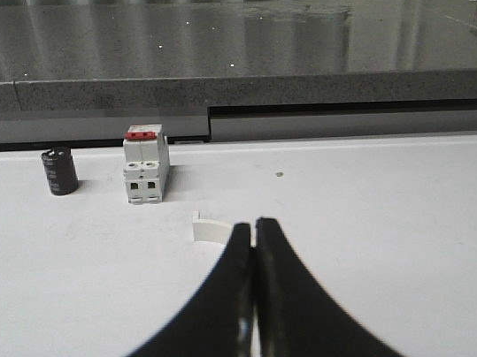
Tell me how far into the scene the white breaker at [146, 150] sits, measured from the camera. In cm, please.
45.8
How far into the scene is the black cylinder at [57, 159], counting from the camera? In cm, please.
46.1
Please, the length of the black cylinder at [57, 159]? In cm, please.
5.3
